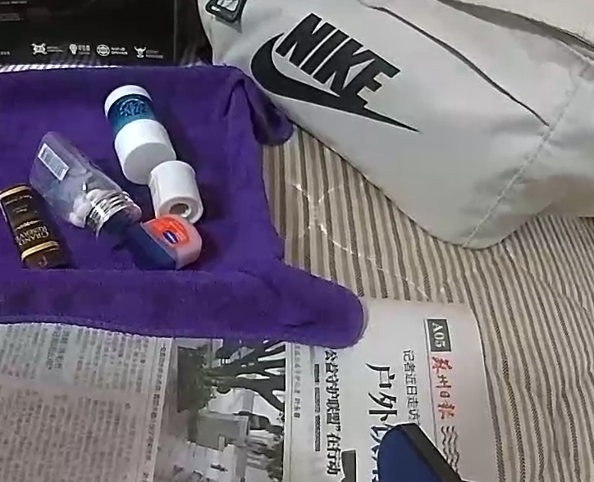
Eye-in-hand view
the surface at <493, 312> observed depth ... 31.7 cm
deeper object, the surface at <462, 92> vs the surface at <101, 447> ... The surface at <462, 92>
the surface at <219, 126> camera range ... 36.4 cm
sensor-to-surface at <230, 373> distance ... 24.9 cm
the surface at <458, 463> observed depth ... 23.6 cm
